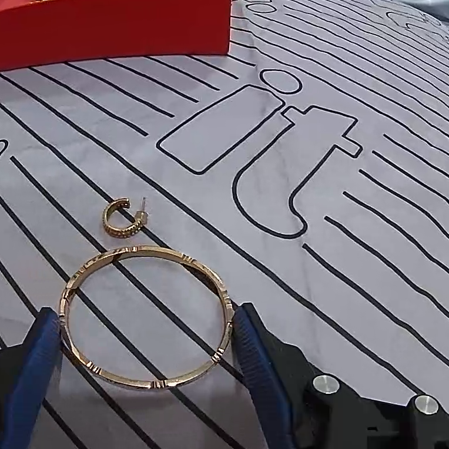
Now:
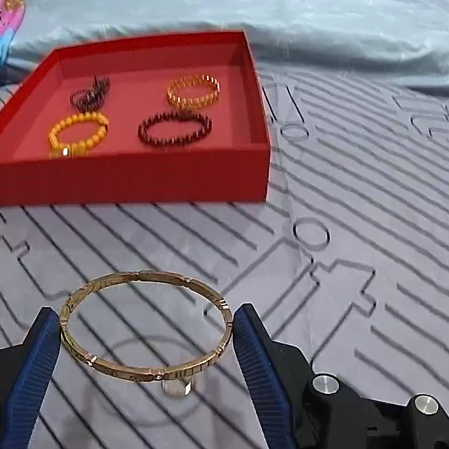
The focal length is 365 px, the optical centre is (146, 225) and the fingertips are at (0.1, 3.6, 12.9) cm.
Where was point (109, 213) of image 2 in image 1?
[57, 69]
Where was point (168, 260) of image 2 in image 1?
[120, 100]
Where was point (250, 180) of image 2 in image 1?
[211, 30]
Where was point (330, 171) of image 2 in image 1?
[301, 37]
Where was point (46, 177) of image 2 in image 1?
out of view
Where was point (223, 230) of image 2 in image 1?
[181, 76]
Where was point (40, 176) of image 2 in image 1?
out of view
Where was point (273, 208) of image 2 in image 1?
[237, 60]
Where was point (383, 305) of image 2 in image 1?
[370, 151]
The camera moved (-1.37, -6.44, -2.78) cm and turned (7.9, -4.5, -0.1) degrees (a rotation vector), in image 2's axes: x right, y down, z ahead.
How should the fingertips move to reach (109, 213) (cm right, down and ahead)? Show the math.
In image 1: (57, 69)
Lens distortion: too large to triangulate
Depth ≈ 27.0 cm
Right of the camera = (x - centre x) * depth / focal length = (109 - 146) * 27.0 / 365 = -2.7 cm
Down from the camera = (y - centre y) * depth / focal length = (213 - 225) * 27.0 / 365 = -0.9 cm
Offset = (right, down, depth) - fingertips = (-2.7, -0.9, 27.0) - (0.1, 3.6, 12.9) = (-2.8, -4.5, 14.1) cm
Between the fingers? no
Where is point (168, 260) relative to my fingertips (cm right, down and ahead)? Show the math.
In image 1: (120, 100)
Lens distortion: small
With the camera's turn undone = (120, 100) rotated by (-7.9, 4.5, 0.1) degrees = (149, 154)
Shift in y = 154 - 260 = -106 px
Pixels from centre = 154 - 225 = -71 px
Depth = (focal length * move down - pixels from centre * move ahead) / shift = (365 * (-6.44) - (-71) * (-2.78)) / (-106) = (-2350.6 - 197.38) / (-106) = -2547.98 / (-106) = 24.0 cm
Right of the camera = (x - centre x) * depth / focal length = (168 - 146) * 24.0 / 365 = 1.4 cm
Down from the camera = (y - centre y) * depth / focal length = (260 - 225) * 24.0 / 365 = 2.3 cm
Offset = (right, down, depth) - fingertips = (1.4, 2.3, 24.0) - (0.1, 3.6, 12.9) = (1.3, -1.3, 11.1) cm
Between the fingers? no
